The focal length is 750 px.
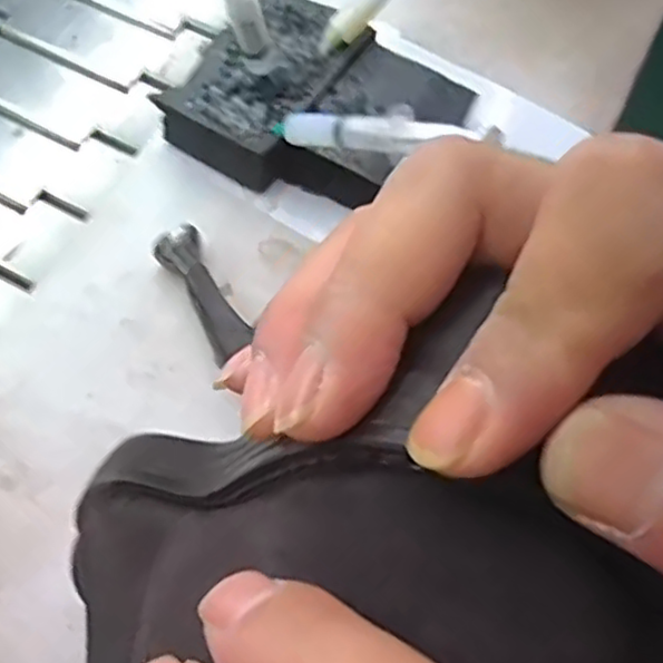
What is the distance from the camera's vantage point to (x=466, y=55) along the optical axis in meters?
0.52

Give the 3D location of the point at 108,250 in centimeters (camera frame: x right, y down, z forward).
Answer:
(-12.8, -4.7, 42.0)

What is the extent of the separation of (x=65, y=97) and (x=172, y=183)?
0.17m

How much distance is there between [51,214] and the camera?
19.33 inches

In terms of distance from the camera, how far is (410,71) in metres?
0.47

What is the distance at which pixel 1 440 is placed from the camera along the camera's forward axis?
1.190 ft

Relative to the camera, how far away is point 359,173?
1.402 ft

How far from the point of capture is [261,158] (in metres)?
0.42

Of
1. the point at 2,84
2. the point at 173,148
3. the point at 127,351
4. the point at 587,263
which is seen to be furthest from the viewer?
the point at 2,84

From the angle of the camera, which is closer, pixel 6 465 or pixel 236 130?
pixel 6 465

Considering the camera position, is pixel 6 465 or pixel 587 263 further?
pixel 6 465

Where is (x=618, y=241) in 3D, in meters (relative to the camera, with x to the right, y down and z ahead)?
(0.038, -0.012, 0.106)

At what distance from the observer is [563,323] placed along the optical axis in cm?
10.9

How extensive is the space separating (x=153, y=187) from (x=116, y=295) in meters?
0.08

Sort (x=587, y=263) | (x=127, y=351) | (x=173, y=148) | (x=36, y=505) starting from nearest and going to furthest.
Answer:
(x=587, y=263) → (x=36, y=505) → (x=127, y=351) → (x=173, y=148)

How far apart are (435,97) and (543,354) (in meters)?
0.38

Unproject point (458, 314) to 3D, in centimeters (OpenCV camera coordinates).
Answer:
(2.2, -0.3, 13.5)

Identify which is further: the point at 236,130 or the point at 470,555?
the point at 236,130

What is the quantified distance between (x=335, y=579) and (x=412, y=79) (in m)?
0.40

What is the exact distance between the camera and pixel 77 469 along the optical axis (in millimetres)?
364

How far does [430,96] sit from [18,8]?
348mm

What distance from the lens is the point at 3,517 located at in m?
0.35

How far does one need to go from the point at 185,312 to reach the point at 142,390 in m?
0.05
